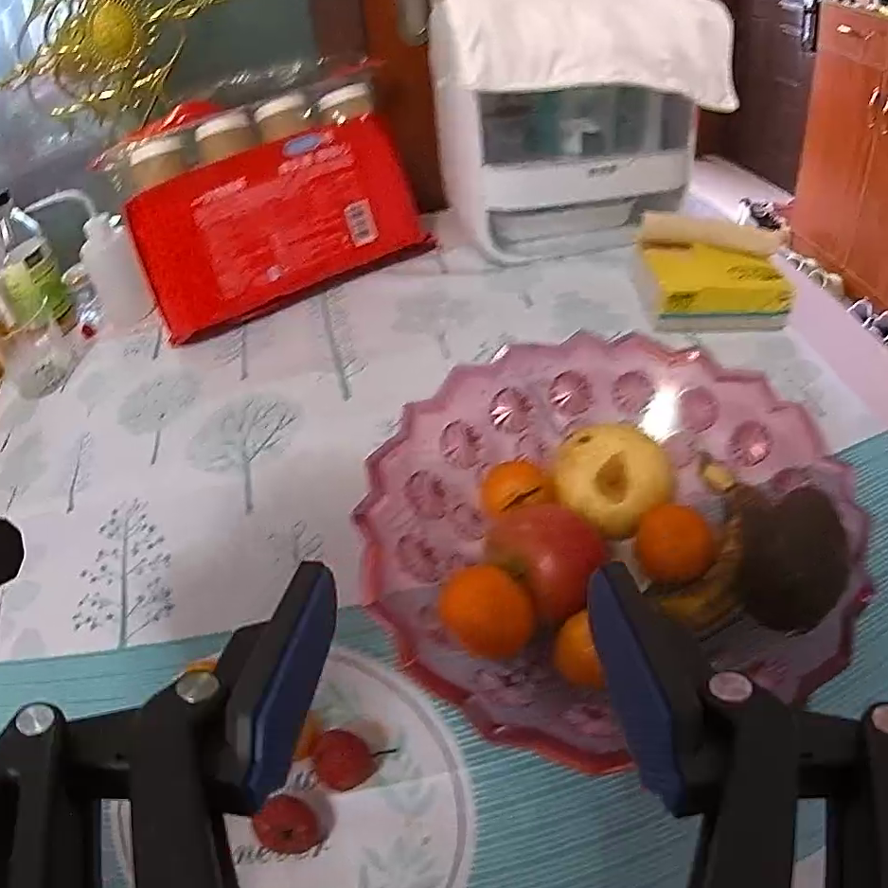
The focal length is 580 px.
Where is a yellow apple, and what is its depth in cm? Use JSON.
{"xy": [613, 473], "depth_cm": 31.4}
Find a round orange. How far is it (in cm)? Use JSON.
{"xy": [483, 606], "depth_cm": 24.2}
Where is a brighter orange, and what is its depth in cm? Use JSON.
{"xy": [514, 482], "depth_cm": 31.9}
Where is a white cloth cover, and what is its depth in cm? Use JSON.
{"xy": [508, 29], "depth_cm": 40.6}
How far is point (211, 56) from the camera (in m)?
0.530
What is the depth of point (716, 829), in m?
0.052
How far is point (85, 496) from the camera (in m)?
0.397
